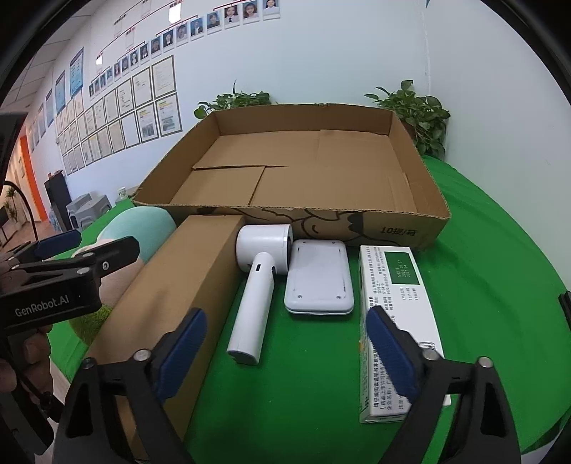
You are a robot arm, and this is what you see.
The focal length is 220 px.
1. How far do you reckon the printed medicine box at pixel <393, 303> is from the big open cardboard tray at pixel <410, 228>? Round it.
4in.
2. Compared with the big open cardboard tray at pixel <410, 228>, is the point at <226, 412> closer to the camera?
Yes.
3. whats closer to the camera the printed medicine box at pixel <393, 303> or the point at <400, 115>
The printed medicine box at pixel <393, 303>.
4. How far off is the long brown carton at pixel <186, 278> from whoever took this picture? Round it.
8in.
5. Depth to the point at <105, 201>, please. Round it.
63in.
6. Q: distance between the point at <116, 231> and the long brown carton at pixel <186, 278>? Round it.
5in.
